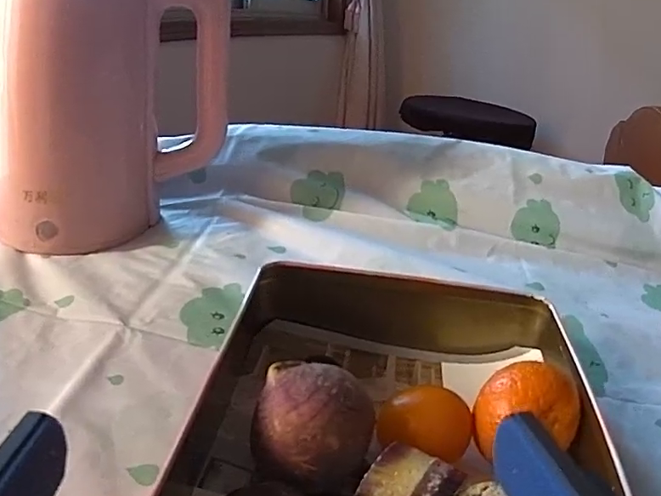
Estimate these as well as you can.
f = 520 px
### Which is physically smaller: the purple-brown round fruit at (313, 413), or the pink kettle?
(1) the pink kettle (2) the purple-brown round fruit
2

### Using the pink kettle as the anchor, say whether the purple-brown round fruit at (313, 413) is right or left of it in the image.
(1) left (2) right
2

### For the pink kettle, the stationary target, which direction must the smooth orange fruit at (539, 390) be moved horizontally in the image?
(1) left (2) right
1

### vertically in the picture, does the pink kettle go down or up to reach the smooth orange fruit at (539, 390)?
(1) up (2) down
2

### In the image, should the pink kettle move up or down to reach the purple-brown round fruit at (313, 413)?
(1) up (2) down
2

